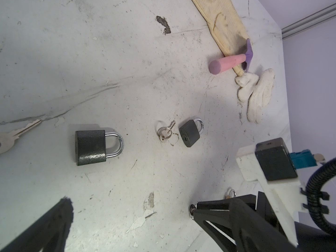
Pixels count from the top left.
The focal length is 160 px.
how much to nudge the hand left or right for the larger padlock at [91, 147]
[1] left 6cm
[2] right 6cm
1
Give the fingertip-relative position of the big key at [2, 142], gripper frame.
[1] right 12cm, up 1cm and forward 5cm
[2] left 12cm, up 1cm and forward 5cm
2
From the fingertips, how far forward (along the gripper axis) is the larger padlock at [91, 147]?
[1] 29cm
[2] 7cm
[3] 14cm
[4] 60cm
2
